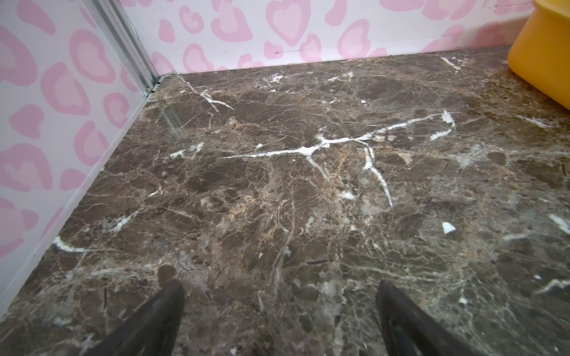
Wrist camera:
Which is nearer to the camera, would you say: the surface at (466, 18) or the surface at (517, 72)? surface at (517, 72)
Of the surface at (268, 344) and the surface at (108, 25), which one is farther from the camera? surface at (108, 25)
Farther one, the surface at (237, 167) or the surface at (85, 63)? surface at (85, 63)
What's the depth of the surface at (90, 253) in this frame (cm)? 18
